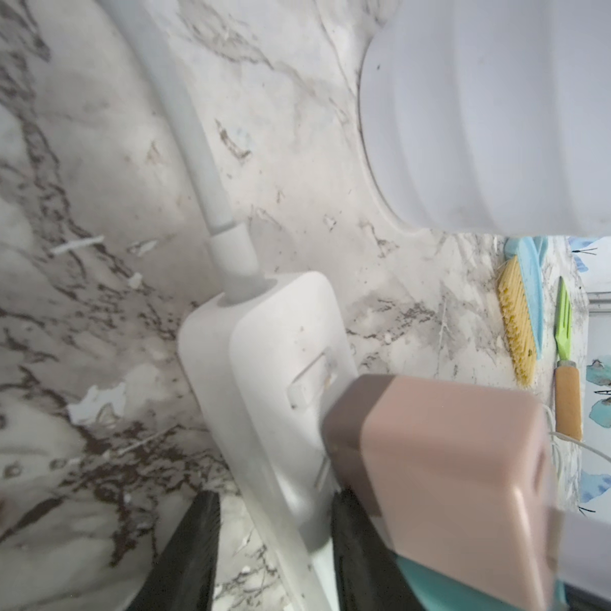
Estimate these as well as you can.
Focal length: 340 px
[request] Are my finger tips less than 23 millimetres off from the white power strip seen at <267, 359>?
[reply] no
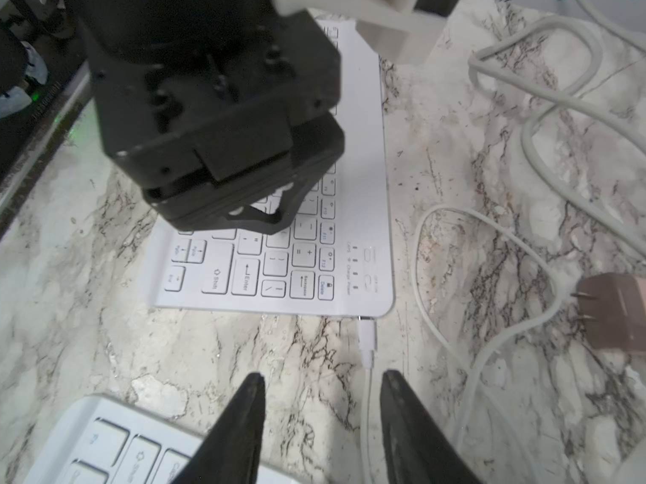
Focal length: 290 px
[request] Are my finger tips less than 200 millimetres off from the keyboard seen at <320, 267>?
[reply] yes
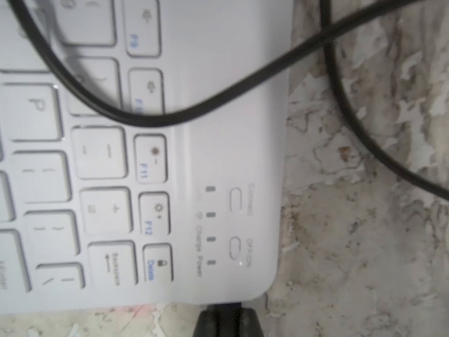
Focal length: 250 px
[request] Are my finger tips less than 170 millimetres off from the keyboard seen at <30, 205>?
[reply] yes
